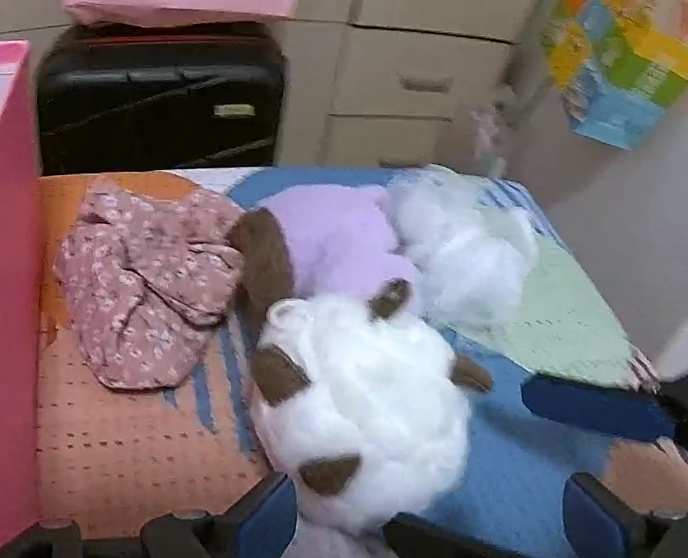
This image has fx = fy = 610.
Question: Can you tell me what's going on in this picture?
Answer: Dark gripper fingers reach towards a soft white and brown item on a colourful covered surface, with a floral cloth, a lilac and brown item and white fluff lying behind it.

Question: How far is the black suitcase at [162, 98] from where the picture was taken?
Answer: 755 millimeters.

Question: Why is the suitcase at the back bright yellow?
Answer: It's black, not yellow.

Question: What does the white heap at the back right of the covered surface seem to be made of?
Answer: It looks like fluffy stuffing, such as cotton or polyester fibre.

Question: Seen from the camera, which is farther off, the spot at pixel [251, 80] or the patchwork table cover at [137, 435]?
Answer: The spot at pixel [251, 80].

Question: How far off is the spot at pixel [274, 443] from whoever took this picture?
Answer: 186 millimeters.

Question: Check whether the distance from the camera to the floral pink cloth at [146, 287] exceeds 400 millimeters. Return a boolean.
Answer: False

